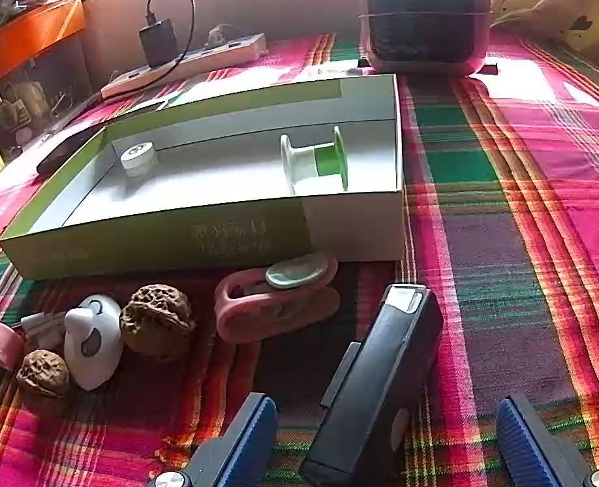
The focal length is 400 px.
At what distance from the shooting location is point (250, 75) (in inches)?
17.50

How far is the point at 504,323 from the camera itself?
13.3 centimetres

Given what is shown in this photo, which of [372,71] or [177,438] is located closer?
[177,438]

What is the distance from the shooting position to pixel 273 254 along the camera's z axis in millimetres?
174

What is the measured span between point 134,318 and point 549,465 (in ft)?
0.458

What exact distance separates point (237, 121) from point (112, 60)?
1.930 ft

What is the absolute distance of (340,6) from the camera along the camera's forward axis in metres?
0.584

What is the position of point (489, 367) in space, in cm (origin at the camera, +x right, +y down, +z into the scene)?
(6.4, 4.2, 12.1)

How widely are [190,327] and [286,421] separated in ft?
0.164

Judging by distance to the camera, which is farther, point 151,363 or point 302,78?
point 302,78

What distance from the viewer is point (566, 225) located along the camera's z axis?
165 millimetres

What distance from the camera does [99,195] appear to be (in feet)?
0.938

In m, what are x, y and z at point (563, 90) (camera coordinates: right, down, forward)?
(0.237, -0.156, 0.300)

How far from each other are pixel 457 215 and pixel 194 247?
0.410 feet

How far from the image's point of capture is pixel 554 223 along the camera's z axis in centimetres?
16.7

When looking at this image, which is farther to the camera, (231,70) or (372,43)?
(231,70)

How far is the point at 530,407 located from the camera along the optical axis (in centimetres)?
8.5

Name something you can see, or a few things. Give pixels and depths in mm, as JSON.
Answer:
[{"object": "small heater", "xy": [425, 12], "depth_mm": 299}, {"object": "green-and-white spool", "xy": [314, 162], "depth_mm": 209}, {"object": "white round cap", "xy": [138, 158], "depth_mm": 277}, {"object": "pink clip", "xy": [275, 299], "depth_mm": 141}, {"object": "shallow green box", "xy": [230, 243], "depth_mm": 173}]
